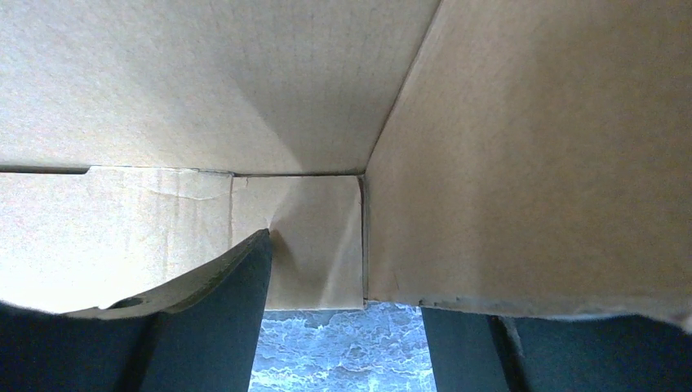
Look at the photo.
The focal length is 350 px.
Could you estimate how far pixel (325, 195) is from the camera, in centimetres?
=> 15.6 cm
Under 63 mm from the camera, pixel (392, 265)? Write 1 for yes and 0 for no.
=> 0
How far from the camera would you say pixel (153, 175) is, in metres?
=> 0.153 m
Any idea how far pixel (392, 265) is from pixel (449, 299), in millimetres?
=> 41 mm
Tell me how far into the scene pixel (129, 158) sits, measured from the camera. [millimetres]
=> 141 mm
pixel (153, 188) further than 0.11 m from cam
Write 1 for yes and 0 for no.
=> 1
